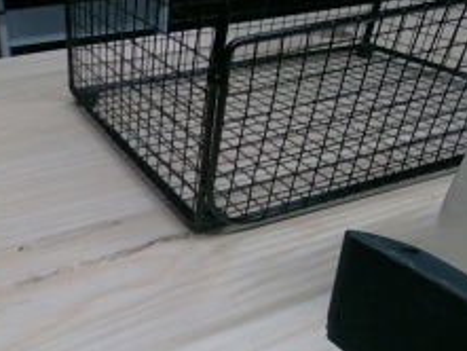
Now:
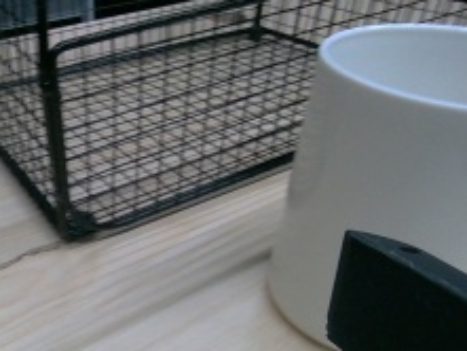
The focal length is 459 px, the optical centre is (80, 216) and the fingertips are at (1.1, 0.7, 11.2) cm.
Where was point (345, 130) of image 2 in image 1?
out of view
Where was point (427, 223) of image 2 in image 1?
out of view
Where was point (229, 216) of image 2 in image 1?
[359, 223]
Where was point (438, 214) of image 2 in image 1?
out of view
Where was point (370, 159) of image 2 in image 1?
out of view
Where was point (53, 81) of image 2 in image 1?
[225, 74]
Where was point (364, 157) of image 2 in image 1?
out of view
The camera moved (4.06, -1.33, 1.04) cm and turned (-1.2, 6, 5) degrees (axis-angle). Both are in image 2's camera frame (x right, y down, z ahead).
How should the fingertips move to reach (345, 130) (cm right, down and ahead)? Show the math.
In image 1: out of view, so can't triangulate
Depth by eye: about 12.8 cm
Right of the camera = (x - centre x) * depth / focal length = (345 - 80) * 12.8 / 459 = 7.4 cm
Down from the camera = (y - centre y) * depth / focal length = (130 - 216) * 12.8 / 459 = -2.4 cm
From the fingertips = (right, down, depth) - fingertips = (7.4, -2.4, 12.8) - (1.1, 0.7, 11.2) = (6.3, -3.1, 1.6) cm
Is that point where the fingertips would close? no
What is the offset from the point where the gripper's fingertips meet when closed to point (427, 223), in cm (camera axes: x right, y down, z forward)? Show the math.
In image 1: out of view, so can't triangulate
Depth by eye: about 12.5 cm
Right of the camera: about 9.6 cm
Down from the camera: about 0.2 cm
From the fingertips = (right, down, depth) - fingertips = (9.6, 0.2, 12.5) - (1.1, 0.7, 11.2) = (8.5, -0.5, 1.3) cm
Is that point where the fingertips would close? no
